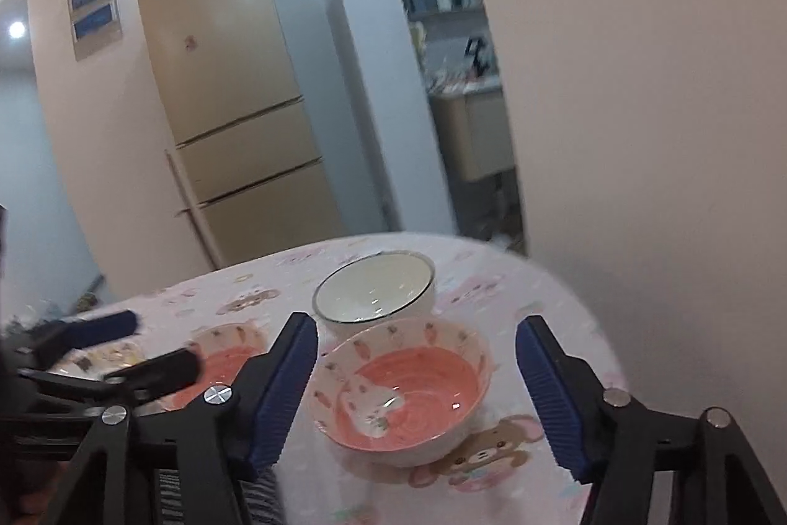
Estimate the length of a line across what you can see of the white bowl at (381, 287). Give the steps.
Actual size ≈ 12.0 cm
Opposite edges: (313, 308), (434, 275)
Size in pixels = √((434 − 313)² + (308 − 275)²) = 125 px
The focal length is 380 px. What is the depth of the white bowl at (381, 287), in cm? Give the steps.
Depth = focal length × actual size / size in pixels = 380 × 12.0 / 125 = 36.5 cm
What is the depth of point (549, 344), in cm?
9.7
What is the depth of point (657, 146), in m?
0.328
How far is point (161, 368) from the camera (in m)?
0.133
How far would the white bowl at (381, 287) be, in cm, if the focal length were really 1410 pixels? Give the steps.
Depth = focal length × actual size / size in pixels = 1410 × 12.0 / 125 = 135.4 cm
